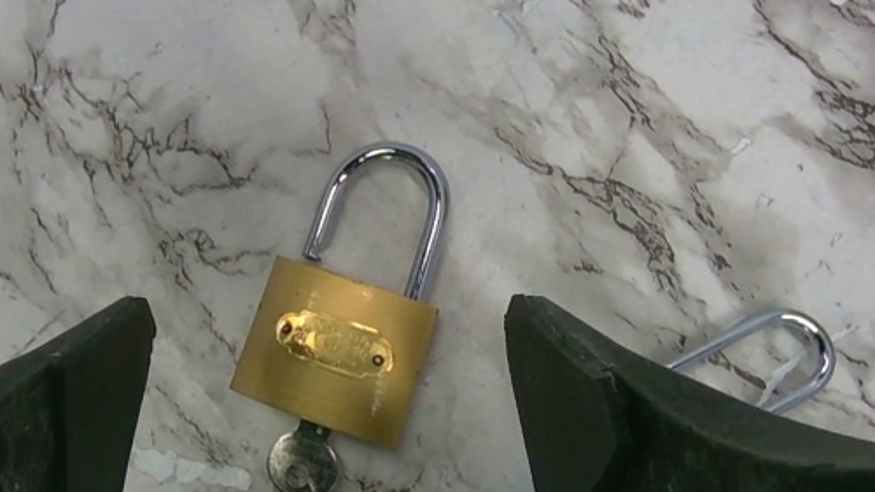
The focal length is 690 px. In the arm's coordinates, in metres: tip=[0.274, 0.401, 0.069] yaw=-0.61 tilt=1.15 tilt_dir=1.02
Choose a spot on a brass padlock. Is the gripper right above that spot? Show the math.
Brass padlock: at (335, 344)
Spot straight below the gripper: (350, 326)
Error right in the image ~ -0.004 m
Error up in the image ~ -0.005 m
Image right, in the arm's axes = (cos(yaw), sin(yaw)) = (cos(-0.61), sin(-0.61)) = (0.820, -0.573)
Image up, in the arm's axes = (-sin(yaw), cos(yaw)) = (0.573, 0.820)
Move = error right * image right + error up * image up = -0.004 * (0.820, -0.573) + (-0.005) * (0.573, 0.820) = (-0.006, -0.002) m
New position = tip + move = (0.274, 0.401) + (-0.006, -0.002) = (0.268, 0.399) m
Distance to move = sqrt((-0.006)**2 + (-0.002)**2) = 0.006 m
Lined up (within 0.02 m)? 0.006 < 0.02, so yes
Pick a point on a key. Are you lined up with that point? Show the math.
Key: at (300, 466)
Spot straight below the gripper: (350, 326)
Error right in the image ~ -0.016 m
Error up in the image ~ -0.037 m
Image right, in the arm's axes = (cos(yaw), sin(yaw)) = (cos(-0.61), sin(-0.61)) = (0.820, -0.573)
Image up, in the arm's axes = (-sin(yaw), cos(yaw)) = (0.573, 0.820)
Move = error right * image right + error up * image up = -0.016 * (0.820, -0.573) + (-0.037) * (0.573, 0.820) = (-0.034, -0.021) m
New position = tip + move = (0.274, 0.401) + (-0.034, -0.021) = (0.240, 0.380) m
Distance to move = sqrt((-0.034)**2 + (-0.021)**2) = 0.040 m
Lined up (within 0.02 m)? 0.040 >= 0.02, so no
